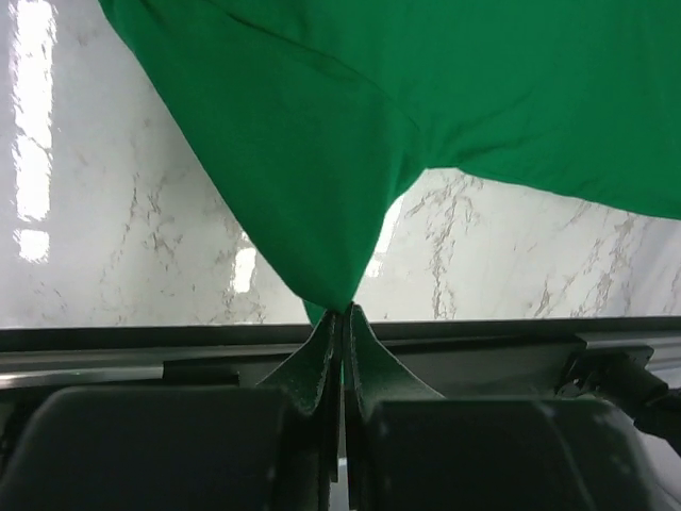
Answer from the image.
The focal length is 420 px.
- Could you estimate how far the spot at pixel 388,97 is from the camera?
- ~247mm
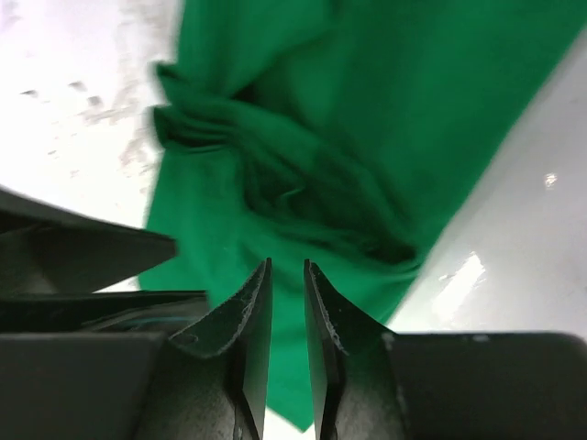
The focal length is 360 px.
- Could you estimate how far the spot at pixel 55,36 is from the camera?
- ~242mm
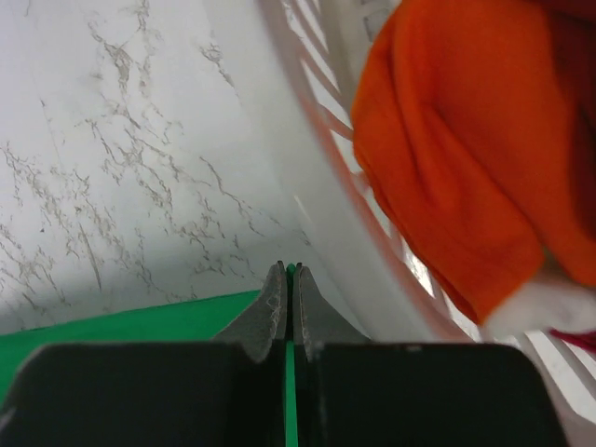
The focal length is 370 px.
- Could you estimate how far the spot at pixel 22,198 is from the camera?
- ~280mm
